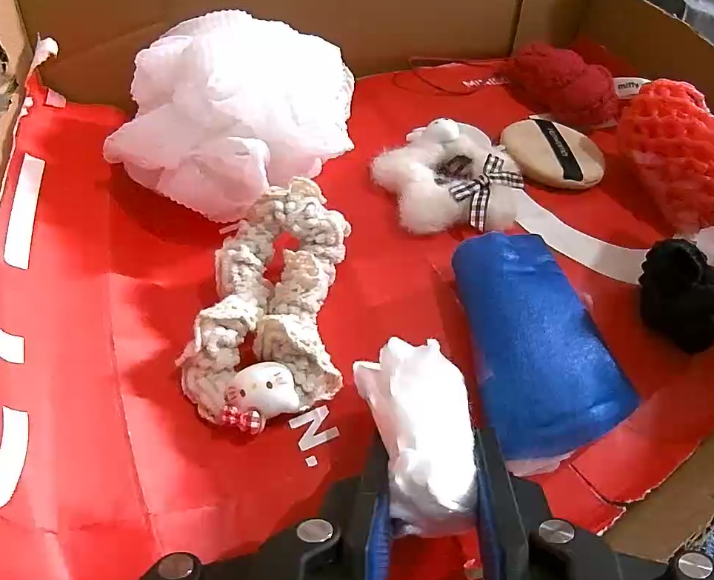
Of the spot at (x=689, y=517) and the spot at (x=622, y=469), nearest the camera position is the spot at (x=689, y=517).
The spot at (x=660, y=146) lies at roughly 16.9cm from the camera.
The direct distance between the spot at (x=704, y=182) and the spot at (x=689, y=517) works out to 15.5cm.
From where the picture was taken, the spot at (x=380, y=368) is about 11.6cm away.
